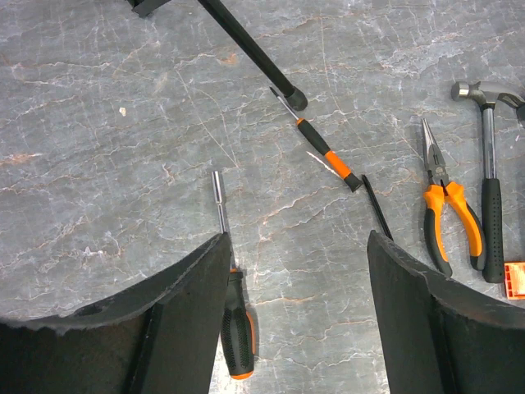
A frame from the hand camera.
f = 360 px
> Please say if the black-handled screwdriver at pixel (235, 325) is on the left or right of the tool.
left
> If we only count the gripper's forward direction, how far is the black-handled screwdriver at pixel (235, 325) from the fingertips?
~35 millimeters
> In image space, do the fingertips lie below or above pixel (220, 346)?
above
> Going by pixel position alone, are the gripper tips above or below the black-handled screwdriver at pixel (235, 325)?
above
